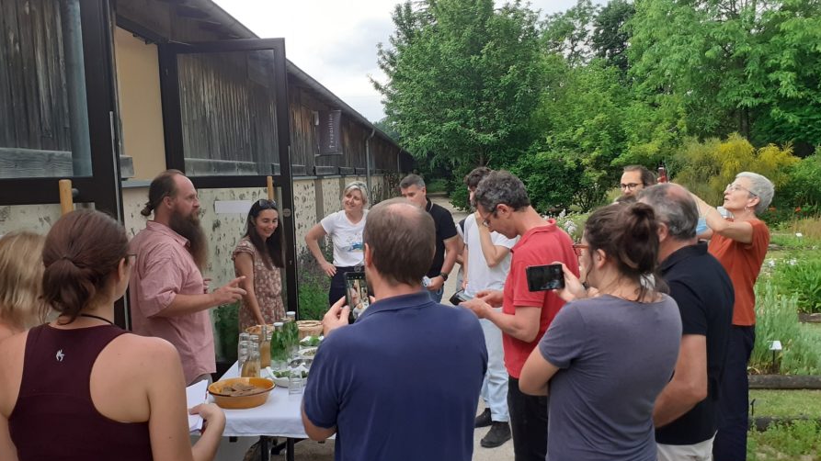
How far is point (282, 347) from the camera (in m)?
3.697
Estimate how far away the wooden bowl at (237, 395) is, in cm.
311.9
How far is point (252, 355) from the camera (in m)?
3.420
